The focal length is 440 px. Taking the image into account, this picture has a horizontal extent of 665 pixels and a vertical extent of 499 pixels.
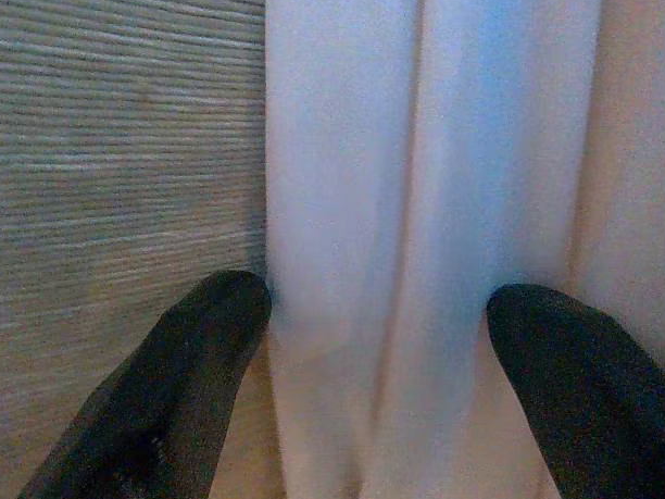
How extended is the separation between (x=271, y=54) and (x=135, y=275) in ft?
0.17

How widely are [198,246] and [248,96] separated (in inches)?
1.31

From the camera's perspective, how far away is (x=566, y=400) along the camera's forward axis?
7.0 centimetres

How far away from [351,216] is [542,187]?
0.04 m

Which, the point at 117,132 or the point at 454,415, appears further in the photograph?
the point at 454,415

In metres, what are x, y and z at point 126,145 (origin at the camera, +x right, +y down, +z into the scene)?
(-0.038, -0.019, 0.081)

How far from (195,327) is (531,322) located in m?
0.06

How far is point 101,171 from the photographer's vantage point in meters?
0.08

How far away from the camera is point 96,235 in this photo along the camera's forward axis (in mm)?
85

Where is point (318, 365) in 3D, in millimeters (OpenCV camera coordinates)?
(-3, 28, 103)

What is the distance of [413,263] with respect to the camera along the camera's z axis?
0.305ft

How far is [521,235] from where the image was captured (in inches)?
3.67

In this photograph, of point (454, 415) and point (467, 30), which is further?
point (454, 415)

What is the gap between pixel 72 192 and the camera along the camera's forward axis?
80 millimetres

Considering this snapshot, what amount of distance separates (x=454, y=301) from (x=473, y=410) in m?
0.03

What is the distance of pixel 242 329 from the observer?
8.8cm

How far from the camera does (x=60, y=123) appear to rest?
7.5 centimetres

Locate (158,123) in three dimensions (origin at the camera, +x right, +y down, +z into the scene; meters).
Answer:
(-0.032, -0.023, 0.082)

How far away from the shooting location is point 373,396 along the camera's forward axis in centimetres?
10.3

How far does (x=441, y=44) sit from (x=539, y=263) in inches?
1.96

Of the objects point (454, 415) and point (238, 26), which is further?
point (454, 415)
